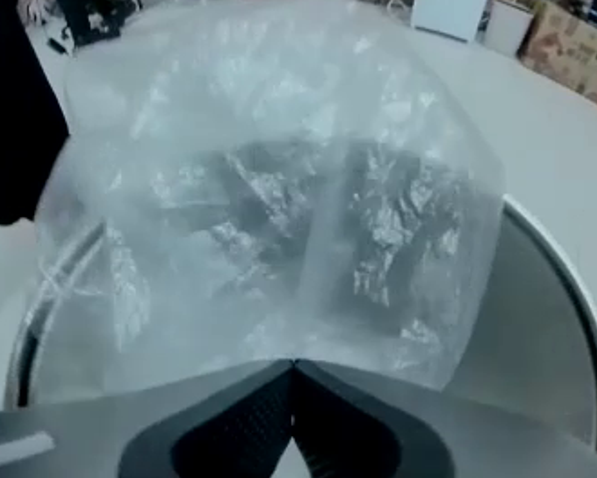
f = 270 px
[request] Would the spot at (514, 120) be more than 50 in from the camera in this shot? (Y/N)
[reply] N
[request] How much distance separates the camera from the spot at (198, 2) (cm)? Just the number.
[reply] 134.9
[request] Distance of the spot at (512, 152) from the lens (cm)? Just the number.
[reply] 56.4
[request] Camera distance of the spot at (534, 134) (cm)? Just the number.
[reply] 60.9
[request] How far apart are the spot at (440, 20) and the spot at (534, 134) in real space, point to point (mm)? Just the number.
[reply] 753
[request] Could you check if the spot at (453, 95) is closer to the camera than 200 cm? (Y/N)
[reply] Y
